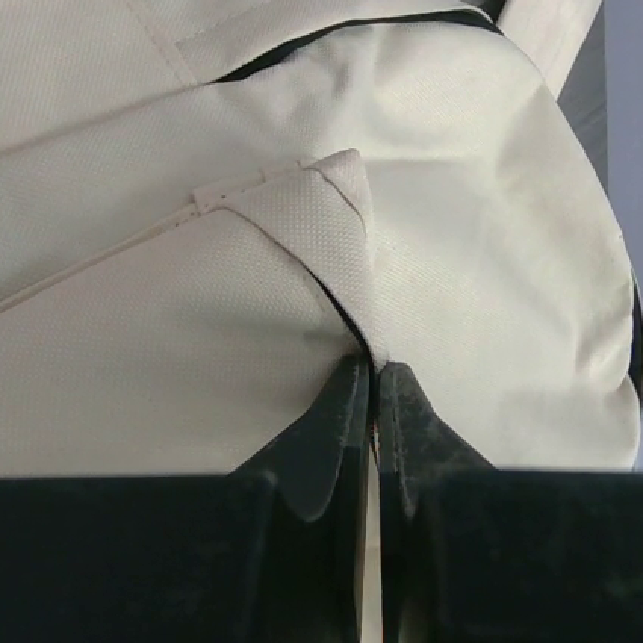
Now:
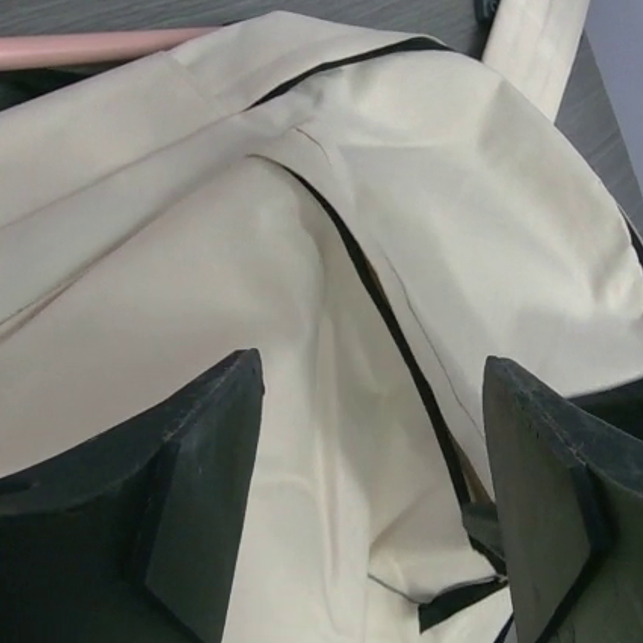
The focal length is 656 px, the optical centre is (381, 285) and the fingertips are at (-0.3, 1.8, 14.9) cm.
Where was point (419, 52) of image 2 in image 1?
[465, 27]
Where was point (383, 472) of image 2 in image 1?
out of view
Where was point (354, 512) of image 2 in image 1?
out of view
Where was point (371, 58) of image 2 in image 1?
[411, 22]
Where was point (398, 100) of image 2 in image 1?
[428, 92]
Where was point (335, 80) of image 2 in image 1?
[362, 44]
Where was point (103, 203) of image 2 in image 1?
out of view
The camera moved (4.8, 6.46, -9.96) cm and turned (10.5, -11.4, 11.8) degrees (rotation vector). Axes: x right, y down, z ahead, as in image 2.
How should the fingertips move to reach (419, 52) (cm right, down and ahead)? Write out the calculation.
In image 1: (465, 27)
Lens distortion: small
With the camera's turn undone = (465, 27) rotated by (-10.5, 11.4, -11.8) degrees = (551, 126)
Parallax in x = 551 - 419 = 132 px
Pixels from centre = 551 - 381 = 170 px
Depth = (focal length * move right - pixels from centre * move ahead) / parallax = (656 * 4.8 - 170 * (-9.96)) / 132 = (3148.8 - (-1693.2)) / 132 = 4842 / 132 = 36.7 cm
Right of the camera = (x - centre x) * depth / focal length = (419 - 381) * 36.7 / 656 = 2.1 cm
Down from the camera = (y - centre y) * depth / focal length = (52 - 285) * 36.7 / 656 = -13.0 cm
From the fingertips = (right, down, depth) - fingertips = (2.1, -13.0, 36.7) - (-0.3, 1.8, 14.9) = (2.4, -14.8, 21.8) cm
Is that point where the fingertips would close? no
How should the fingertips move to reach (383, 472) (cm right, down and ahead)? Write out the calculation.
In image 1: out of view, so can't triangulate
Depth by eye ~ 24.3 cm
Right of the camera = (x - centre x) * depth / focal length = (383 - 381) * 24.3 / 656 = 0.1 cm
Down from the camera = (y - centre y) * depth / focal length = (472 - 285) * 24.3 / 656 = 6.9 cm
From the fingertips = (right, down, depth) - fingertips = (0.1, 6.9, 24.3) - (-0.3, 1.8, 14.9) = (0.4, 5.1, 9.4) cm
Is that point where the fingertips would close? no
